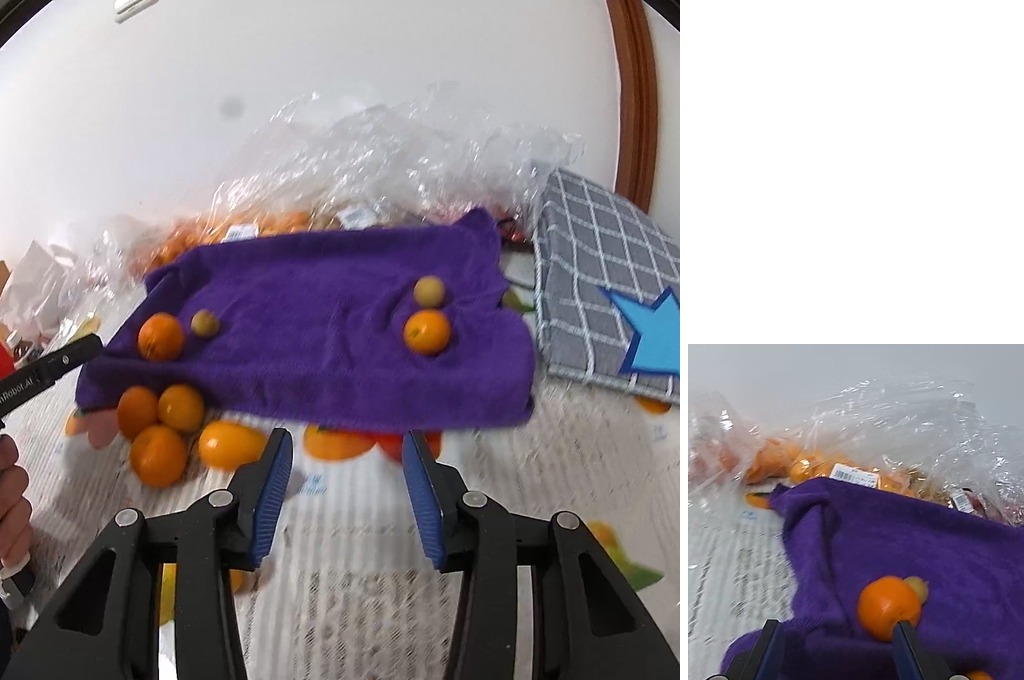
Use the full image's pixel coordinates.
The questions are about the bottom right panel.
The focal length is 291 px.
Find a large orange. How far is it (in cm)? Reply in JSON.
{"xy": [889, 607], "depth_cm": 17.3}
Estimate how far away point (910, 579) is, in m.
0.22
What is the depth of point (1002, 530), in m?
0.35
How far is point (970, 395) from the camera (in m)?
0.36
